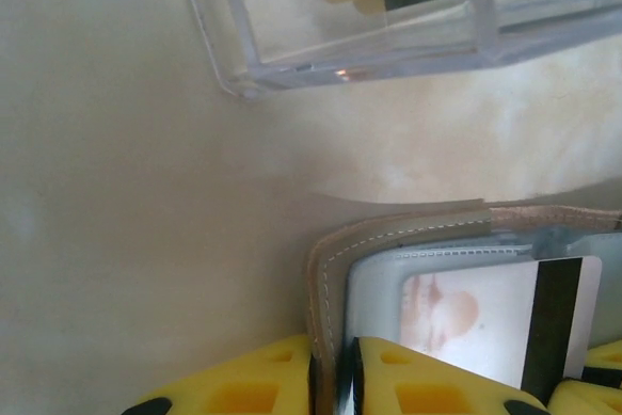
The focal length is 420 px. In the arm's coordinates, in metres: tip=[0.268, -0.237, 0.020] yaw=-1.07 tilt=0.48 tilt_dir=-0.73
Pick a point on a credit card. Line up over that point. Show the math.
Credit card: pixel (469, 312)
Where the gripper would land: (337, 356)
Error right in the picture ≈ 0.037 m
Error up in the picture ≈ 0.003 m
Picture right, in the arm's axes = (cos(yaw), sin(yaw)) = (cos(-1.07), sin(-1.07)) = (0.480, -0.877)
Picture up, in the arm's axes = (-sin(yaw), cos(yaw)) = (0.877, 0.480)
Move = error right · picture right + error up · picture up = 0.037 · (0.480, -0.877) + 0.003 · (0.877, 0.480) = (0.020, -0.031) m
Target = tip + move = (0.268, -0.237) + (0.020, -0.031) = (0.288, -0.268) m
Length of the move = √(0.020² + (-0.031)²) = 0.037 m
Lined up before moving (within 0.02 m)? 0.037 ≥ 0.02, so no
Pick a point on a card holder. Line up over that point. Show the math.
Card holder: pixel (368, 275)
Where the gripper would land: (337, 356)
Error right in the picture ≈ 0.009 m
Error up in the picture ≈ 0.017 m
Picture right, in the arm's axes = (cos(yaw), sin(yaw)) = (cos(-1.07), sin(-1.07)) = (0.480, -0.877)
Picture up, in the arm's axes = (-sin(yaw), cos(yaw)) = (0.877, 0.480)
Move = error right · picture right + error up · picture up = 0.009 · (0.480, -0.877) + 0.017 · (0.877, 0.480) = (0.019, 0.000) m
Target = tip + move = (0.268, -0.237) + (0.019, 0.000) = (0.287, -0.237) m
Length of the move = √(0.019² + 0.000²) = 0.019 m
Lined up before moving (within 0.02 m)? 0.019 < 0.02, so yes
